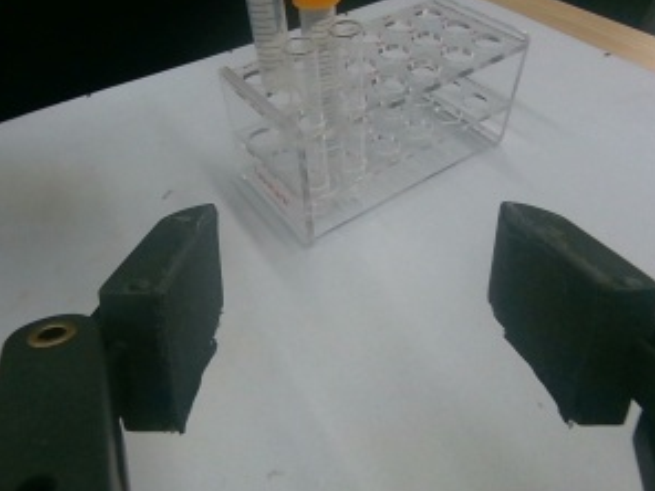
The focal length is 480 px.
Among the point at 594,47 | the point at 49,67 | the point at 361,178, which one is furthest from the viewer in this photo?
the point at 49,67

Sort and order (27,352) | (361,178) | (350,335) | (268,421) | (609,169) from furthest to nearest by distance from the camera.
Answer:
(609,169) > (361,178) > (350,335) > (268,421) > (27,352)

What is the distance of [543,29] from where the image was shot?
0.42 m

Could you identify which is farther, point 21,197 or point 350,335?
point 21,197

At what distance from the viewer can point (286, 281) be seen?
0.813 ft

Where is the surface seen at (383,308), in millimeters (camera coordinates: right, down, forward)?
(27, 31, 235)

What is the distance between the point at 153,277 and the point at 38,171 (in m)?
0.30

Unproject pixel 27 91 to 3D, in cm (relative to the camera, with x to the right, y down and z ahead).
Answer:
(-38.4, -19.7, 60.8)

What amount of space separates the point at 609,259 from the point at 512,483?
5.40 inches

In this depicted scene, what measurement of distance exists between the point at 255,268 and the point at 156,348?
183 millimetres

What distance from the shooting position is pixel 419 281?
245 millimetres

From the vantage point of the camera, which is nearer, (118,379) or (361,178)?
(118,379)

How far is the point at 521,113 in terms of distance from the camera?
0.34 metres

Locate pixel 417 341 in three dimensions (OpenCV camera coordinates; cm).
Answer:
(4.1, 4.4, 22.2)

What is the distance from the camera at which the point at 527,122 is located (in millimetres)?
332

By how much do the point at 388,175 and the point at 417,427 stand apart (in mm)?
150

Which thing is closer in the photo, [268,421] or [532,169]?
[268,421]

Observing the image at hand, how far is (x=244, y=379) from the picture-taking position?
214mm

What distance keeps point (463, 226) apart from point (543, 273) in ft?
0.62

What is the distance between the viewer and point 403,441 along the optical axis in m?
0.19

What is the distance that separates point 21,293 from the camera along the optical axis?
0.822 ft

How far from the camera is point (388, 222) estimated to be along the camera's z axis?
27.4cm

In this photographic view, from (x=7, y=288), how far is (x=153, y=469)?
0.14 m
